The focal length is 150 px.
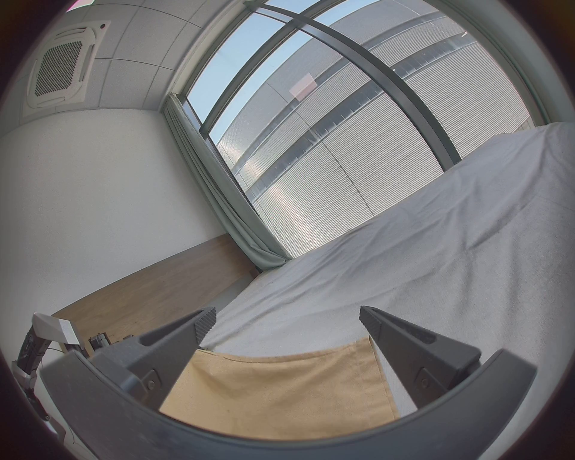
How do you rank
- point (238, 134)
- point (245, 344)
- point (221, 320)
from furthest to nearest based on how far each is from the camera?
point (238, 134), point (221, 320), point (245, 344)

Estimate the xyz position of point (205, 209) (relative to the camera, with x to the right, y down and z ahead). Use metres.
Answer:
(-0.738, -0.186, 1.323)

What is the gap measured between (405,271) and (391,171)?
0.842 metres

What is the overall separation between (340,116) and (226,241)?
1301 millimetres

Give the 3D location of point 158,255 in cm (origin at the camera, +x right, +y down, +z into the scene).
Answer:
(-86.2, 17.0, 85.8)

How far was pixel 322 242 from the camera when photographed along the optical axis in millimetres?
1128

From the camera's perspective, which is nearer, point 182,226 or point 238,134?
point 182,226

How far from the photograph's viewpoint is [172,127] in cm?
135.3

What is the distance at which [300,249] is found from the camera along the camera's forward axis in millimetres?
1218

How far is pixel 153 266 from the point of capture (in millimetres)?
781

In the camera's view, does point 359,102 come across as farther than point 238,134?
No

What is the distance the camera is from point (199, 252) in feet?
3.488

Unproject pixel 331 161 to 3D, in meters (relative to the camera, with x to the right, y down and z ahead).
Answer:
(0.303, -0.460, 0.971)

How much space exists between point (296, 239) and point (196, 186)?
1.100m

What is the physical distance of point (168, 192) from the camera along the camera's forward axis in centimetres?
111.6

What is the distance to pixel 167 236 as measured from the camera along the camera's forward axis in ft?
3.163

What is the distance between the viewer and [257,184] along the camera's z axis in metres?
1.276

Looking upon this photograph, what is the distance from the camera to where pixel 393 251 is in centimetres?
35.5

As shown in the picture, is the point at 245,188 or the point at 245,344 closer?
the point at 245,344

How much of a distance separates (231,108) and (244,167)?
0.667 m

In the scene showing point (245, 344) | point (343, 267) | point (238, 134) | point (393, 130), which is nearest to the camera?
point (245, 344)

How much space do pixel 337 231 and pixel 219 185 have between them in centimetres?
101.5

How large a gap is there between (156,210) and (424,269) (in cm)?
148.5
